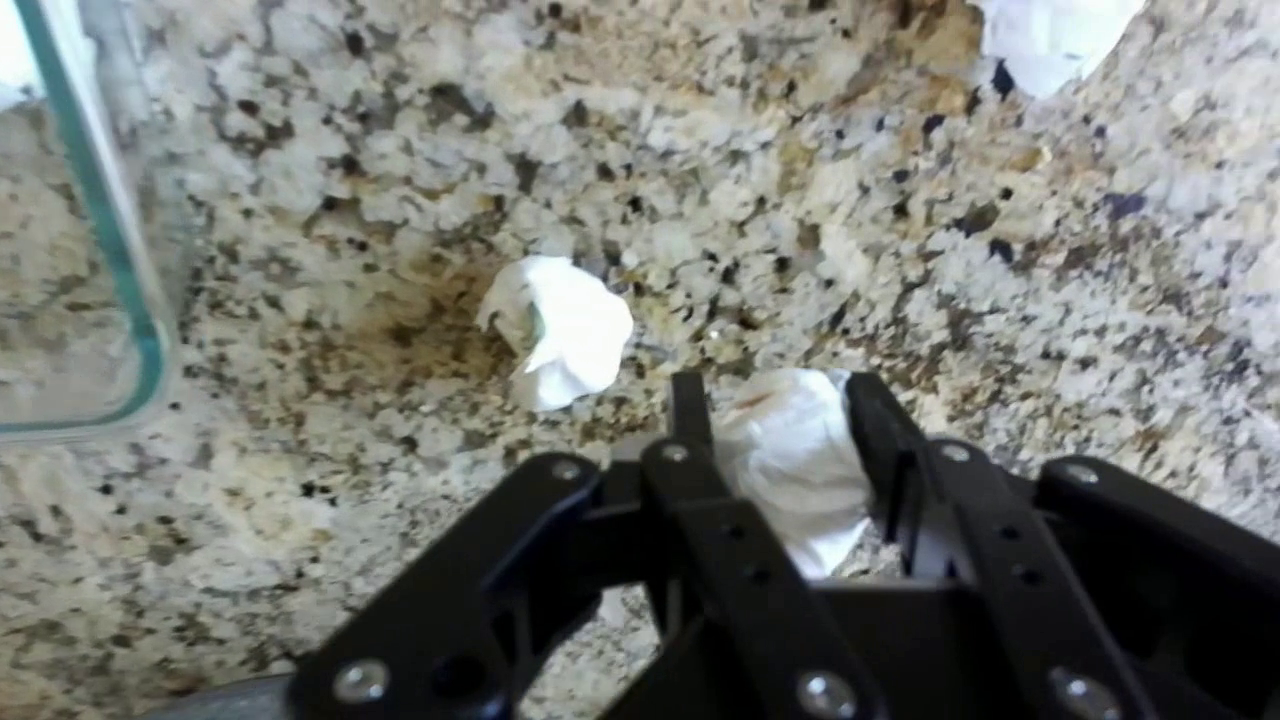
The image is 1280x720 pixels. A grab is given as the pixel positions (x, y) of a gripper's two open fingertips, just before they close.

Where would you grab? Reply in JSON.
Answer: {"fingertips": [[454, 258], [639, 380]]}

